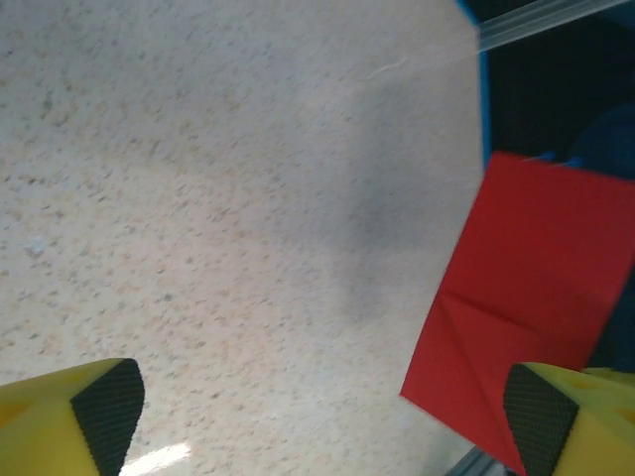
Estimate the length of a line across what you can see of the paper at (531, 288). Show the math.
True size ≈ 18.5 cm
Edge pixels: (470, 440), (579, 170)
Size in the image = √((579 - 470)² + (440 - 170)²) = 291 px
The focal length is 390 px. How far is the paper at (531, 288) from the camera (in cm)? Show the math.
Distance = focal length × true size / size in the image = 390 × 18.5 / 291 = 24.8 cm
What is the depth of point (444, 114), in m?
0.56
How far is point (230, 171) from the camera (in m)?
0.27
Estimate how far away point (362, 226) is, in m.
0.39
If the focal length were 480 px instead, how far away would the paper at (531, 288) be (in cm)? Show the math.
Distance = focal length × true size / size in the image = 480 × 18.5 / 291 = 30.5 cm
